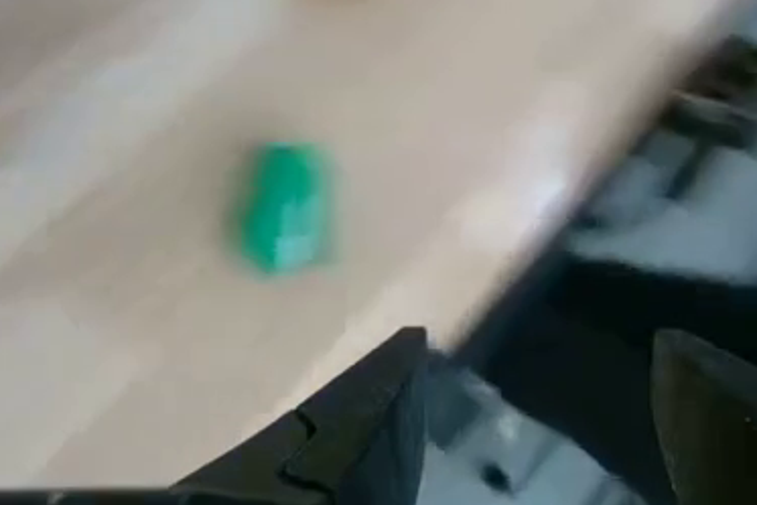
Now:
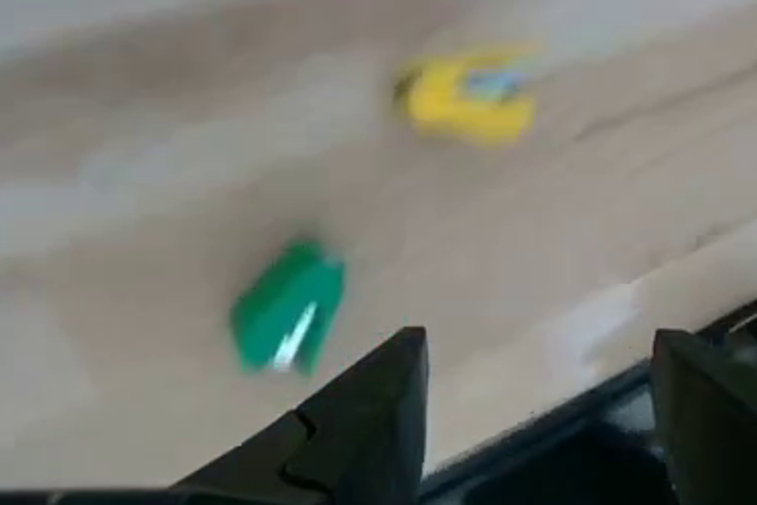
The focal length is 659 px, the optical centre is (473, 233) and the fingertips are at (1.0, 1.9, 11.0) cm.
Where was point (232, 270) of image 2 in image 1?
[215, 193]
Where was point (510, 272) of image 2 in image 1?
[463, 104]
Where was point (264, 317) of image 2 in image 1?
[263, 222]
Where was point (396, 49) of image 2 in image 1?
out of view
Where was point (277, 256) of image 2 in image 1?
[255, 159]
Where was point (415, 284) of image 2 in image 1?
[391, 142]
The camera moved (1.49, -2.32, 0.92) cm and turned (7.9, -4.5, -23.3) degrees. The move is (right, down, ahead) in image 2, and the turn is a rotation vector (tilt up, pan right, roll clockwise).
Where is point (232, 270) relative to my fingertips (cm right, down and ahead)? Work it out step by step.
Match in image 1: (215, 193)
Lens distortion: small
With the camera's turn undone = (215, 193) rotated by (-7.9, 4.5, 23.3) degrees = (291, 196)
Parallax in y = 196 - 270 = -74 px
Pixels from centre = 196 - 233 = -37 px
Depth = (focal length * move down - pixels from centre * move ahead) / parallax = (659 * (-2.32) - (-37) * 0.92) / (-74) = (-1528.88 - (-34.04)) / (-74) = -1494.84 / (-74) = 20.2 cm
Right of the camera = (x - centre x) * depth / focal length = (232 - 473) * 20.2 / 659 = -7.4 cm
Down from the camera = (y - centre y) * depth / focal length = (270 - 233) * 20.2 / 659 = 1.1 cm
From the fingertips = (right, down, depth) - fingertips = (-7.4, 1.1, 20.2) - (1.0, 1.9, 11.0) = (-8.4, -0.8, 9.2) cm
If I closed now, would that point be between the fingertips? no
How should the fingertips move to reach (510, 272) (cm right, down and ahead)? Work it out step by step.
Match in image 1: (463, 104)
Lens distortion: small
With the camera's turn undone = (463, 104) rotated by (-7.9, 4.5, 23.3) degrees = (546, 210)
Parallax in y = 210 - 272 = -62 px
Pixels from centre = 210 - 233 = -23 px
Depth = (focal length * move down - pixels from centre * move ahead) / parallax = (659 * (-2.32) - (-23) * 0.92) / (-62) = (-1528.88 - (-21.16)) / (-62) = -1507.72 / (-62) = 24.3 cm
Right of the camera = (x - centre x) * depth / focal length = (510 - 473) * 24.3 / 659 = 1.4 cm
Down from the camera = (y - centre y) * depth / focal length = (272 - 233) * 24.3 / 659 = 1.4 cm
From the fingertips = (right, down, depth) - fingertips = (1.4, 1.4, 24.3) - (1.0, 1.9, 11.0) = (0.4, -0.5, 13.3) cm
If I closed now, would that point be between the fingertips? no
